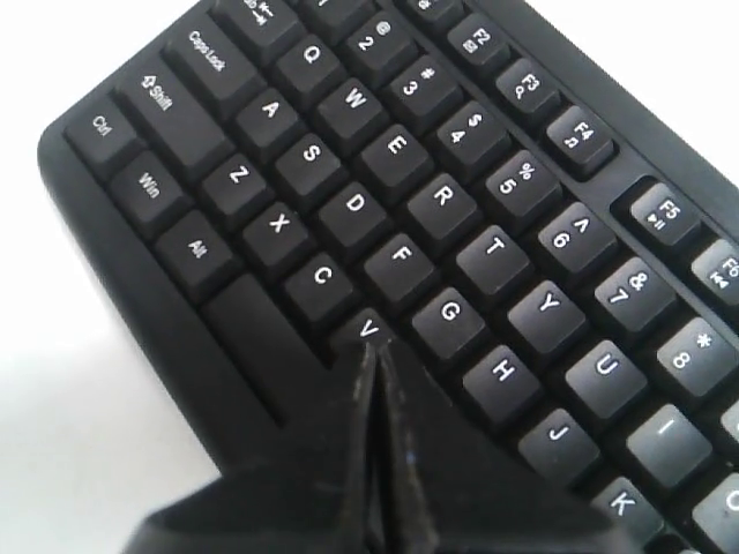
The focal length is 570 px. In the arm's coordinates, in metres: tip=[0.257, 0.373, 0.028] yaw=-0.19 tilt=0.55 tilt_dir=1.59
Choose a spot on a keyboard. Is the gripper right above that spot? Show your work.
Keyboard: pixel (301, 179)
Going straight down, the gripper lands at: (383, 407)
Gap right in the picture ≈ -0.023 m
Gap up in the picture ≈ 0.059 m
Picture right, in the arm's axes = (cos(yaw), sin(yaw)) = (cos(-0.19), sin(-0.19)) = (0.982, -0.189)
Picture up, in the arm's axes = (-sin(yaw), cos(yaw)) = (0.189, 0.982)
Move = gap right × picture right + gap up × picture up = -0.023 × (0.982, -0.189) + 0.059 × (0.189, 0.982) = (-0.011, 0.062) m
New position = tip + move = (0.257, 0.373) + (-0.011, 0.062) = (0.246, 0.435) m
Distance to move = √((-0.011)² + 0.062²) = 0.063 m
Lined up (within 0.02 m)? 0.063 ≥ 0.02, so no
